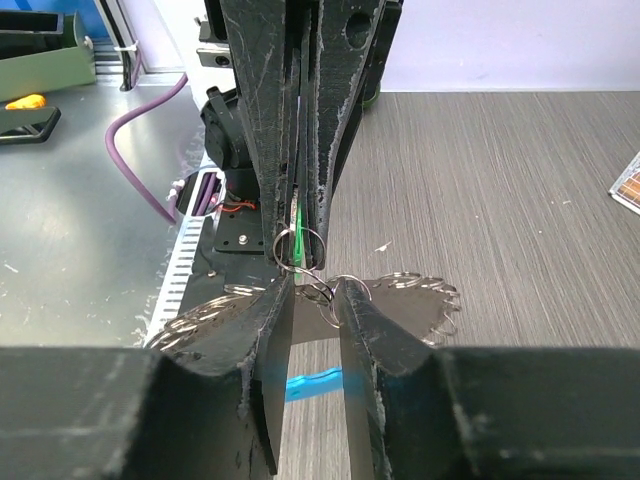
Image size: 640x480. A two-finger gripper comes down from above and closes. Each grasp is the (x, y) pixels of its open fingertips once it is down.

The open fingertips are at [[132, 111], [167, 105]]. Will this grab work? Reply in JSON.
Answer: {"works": false, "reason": "off_balance"}

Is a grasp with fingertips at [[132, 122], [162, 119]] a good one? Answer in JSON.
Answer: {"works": true}

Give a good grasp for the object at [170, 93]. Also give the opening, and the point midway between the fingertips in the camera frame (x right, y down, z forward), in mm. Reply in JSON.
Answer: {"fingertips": [[131, 125], [152, 124]], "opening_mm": 28, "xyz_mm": [-237, -151, 513]}

